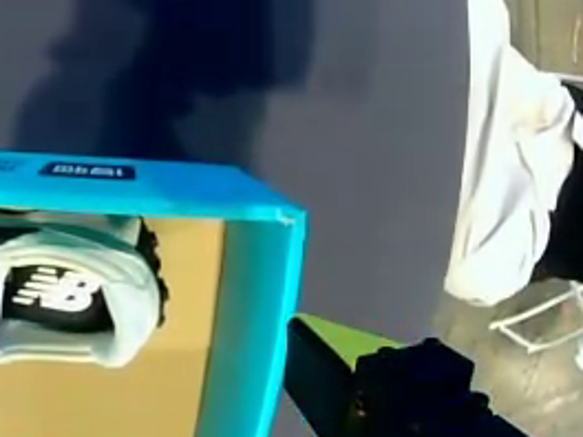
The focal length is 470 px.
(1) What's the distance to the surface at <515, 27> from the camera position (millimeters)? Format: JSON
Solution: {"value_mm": 1423}
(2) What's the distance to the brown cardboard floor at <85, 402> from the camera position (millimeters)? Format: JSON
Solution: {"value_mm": 364}
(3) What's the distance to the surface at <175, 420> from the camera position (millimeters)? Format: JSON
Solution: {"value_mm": 397}
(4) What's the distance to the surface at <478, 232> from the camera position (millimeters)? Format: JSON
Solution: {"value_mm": 471}
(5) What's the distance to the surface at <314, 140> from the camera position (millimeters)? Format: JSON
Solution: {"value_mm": 379}
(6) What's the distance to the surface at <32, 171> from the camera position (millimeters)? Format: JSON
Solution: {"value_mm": 234}
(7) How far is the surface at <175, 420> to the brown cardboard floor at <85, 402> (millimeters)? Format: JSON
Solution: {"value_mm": 84}
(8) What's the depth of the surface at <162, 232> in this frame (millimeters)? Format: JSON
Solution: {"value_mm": 349}
